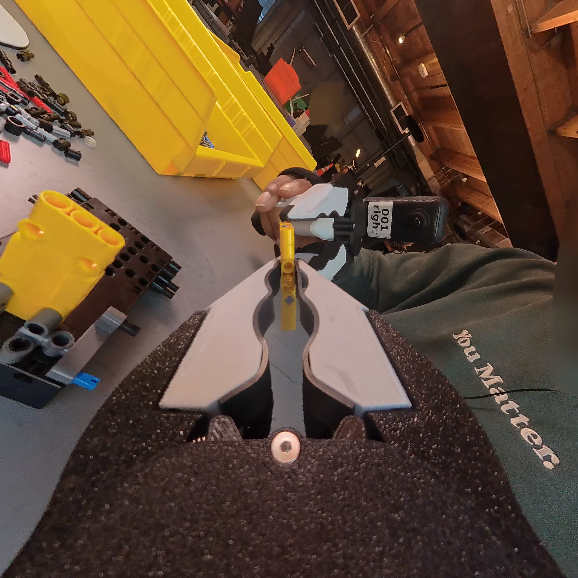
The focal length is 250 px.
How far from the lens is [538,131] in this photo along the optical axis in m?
3.194

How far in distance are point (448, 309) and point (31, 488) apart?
0.366m

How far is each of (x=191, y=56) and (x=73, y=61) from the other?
206 mm

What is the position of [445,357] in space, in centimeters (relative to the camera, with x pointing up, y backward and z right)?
(-7.3, -26.4, 16.7)

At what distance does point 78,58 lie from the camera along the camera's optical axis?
23.6cm

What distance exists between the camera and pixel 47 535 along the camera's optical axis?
0.044 metres

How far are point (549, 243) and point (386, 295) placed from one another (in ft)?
17.907

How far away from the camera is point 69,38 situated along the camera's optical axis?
0.230 metres

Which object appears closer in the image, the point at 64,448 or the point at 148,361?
the point at 148,361

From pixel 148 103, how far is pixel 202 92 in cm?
5.9

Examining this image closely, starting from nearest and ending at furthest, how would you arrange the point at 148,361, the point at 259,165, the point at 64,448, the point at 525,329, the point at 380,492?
1. the point at 380,492
2. the point at 148,361
3. the point at 64,448
4. the point at 525,329
5. the point at 259,165

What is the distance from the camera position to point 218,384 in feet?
0.227

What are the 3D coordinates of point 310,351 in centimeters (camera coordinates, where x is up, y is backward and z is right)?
(-2.0, -7.9, 0.7)

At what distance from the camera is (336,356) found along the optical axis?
0.078m

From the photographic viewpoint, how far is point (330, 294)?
106mm

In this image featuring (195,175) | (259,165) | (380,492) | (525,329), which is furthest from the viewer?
(259,165)

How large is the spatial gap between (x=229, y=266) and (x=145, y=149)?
141 mm

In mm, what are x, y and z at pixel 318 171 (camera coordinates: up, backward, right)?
(2320, -4936, 587)

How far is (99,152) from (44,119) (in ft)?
0.118

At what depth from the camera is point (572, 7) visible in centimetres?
230.5

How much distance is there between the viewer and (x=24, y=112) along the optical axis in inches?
6.82

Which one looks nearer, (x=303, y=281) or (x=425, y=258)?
(x=303, y=281)

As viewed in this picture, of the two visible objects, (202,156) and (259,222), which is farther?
(259,222)
